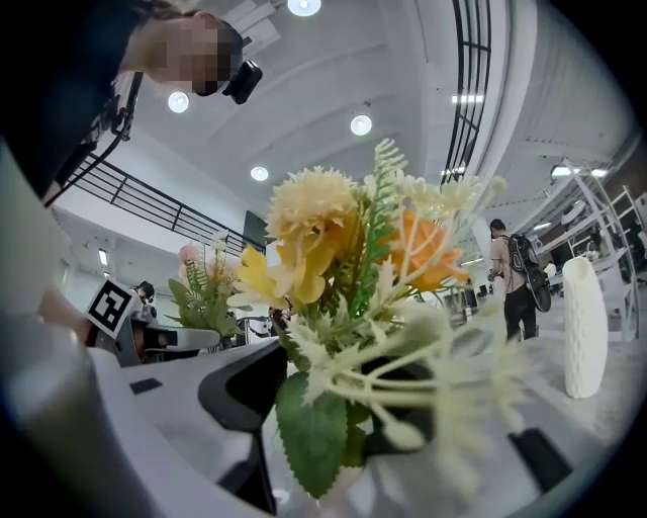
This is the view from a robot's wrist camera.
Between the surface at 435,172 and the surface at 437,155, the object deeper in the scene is the surface at 435,172.
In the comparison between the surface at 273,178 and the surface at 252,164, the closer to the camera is the surface at 252,164.
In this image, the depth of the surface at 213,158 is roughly 3.51m.
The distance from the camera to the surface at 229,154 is 3.60m.
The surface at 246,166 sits 4.12m from the camera.
